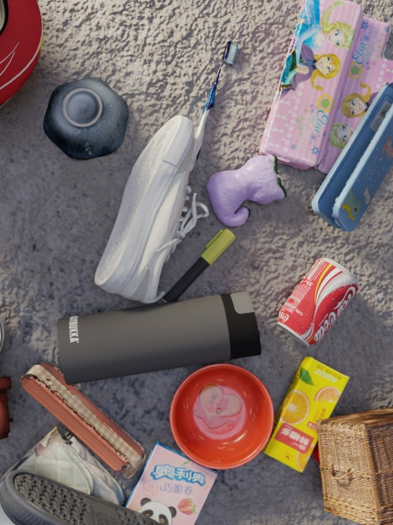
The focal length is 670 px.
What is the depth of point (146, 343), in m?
0.785
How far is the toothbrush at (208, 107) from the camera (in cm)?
88.2
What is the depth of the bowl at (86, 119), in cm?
84.9
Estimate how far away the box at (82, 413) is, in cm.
84.2
